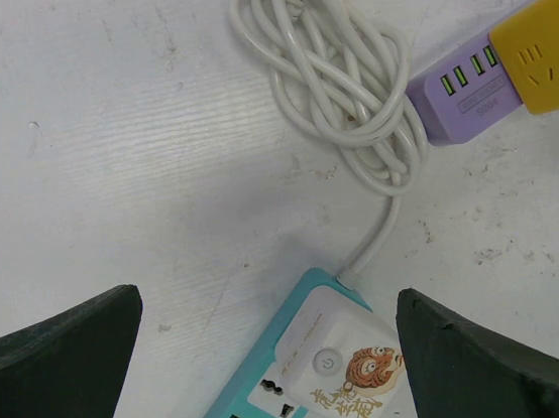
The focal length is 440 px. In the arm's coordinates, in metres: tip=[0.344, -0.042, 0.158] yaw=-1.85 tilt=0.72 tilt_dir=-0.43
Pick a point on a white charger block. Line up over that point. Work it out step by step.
White charger block: pixel (339, 358)
Where the gripper would land: (249, 233)
Error right in the image ≈ 0.042 m
Error up in the image ≈ -0.051 m
Image right, in the arm's axes = (cos(yaw), sin(yaw)) = (cos(-1.85), sin(-1.85)) = (-0.276, -0.961)
Image up, in the arm's axes = (-sin(yaw), cos(yaw)) = (0.961, -0.276)
Move = error right · image right + error up · image up = 0.042 · (-0.276, -0.961) + (-0.051) · (0.961, -0.276) = (-0.061, -0.026) m
Target = tip + move = (0.344, -0.042) + (-0.061, -0.026) = (0.283, -0.068) m
Length of the move = √((-0.061)² + (-0.026)²) = 0.066 m
Already lined up (within 0.02 m)? 0.066 ≥ 0.02, so no
